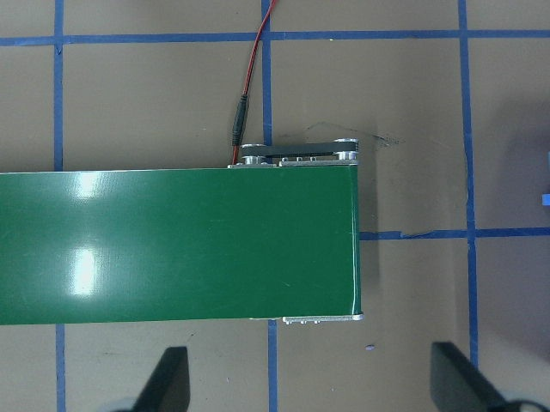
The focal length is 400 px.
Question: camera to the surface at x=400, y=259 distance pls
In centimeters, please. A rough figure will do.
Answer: 47 centimeters

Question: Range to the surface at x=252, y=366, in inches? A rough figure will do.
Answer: 18 inches

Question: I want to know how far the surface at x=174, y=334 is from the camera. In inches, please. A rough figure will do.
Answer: 18 inches

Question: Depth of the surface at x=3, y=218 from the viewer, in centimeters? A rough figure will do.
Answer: 39 centimeters

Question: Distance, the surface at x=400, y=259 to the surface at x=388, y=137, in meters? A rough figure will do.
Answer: 0.15 meters

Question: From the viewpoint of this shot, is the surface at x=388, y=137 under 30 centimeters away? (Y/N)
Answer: N

